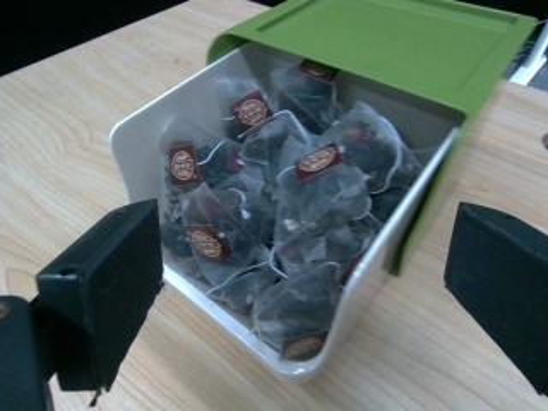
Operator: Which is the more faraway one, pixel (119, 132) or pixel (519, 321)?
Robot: pixel (119, 132)
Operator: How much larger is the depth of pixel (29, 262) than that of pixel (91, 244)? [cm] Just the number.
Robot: 18.9
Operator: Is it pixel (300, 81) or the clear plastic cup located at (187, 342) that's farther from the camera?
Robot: Clear plastic cup not visible.
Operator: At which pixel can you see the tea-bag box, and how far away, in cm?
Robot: (281, 213), 16.7 cm
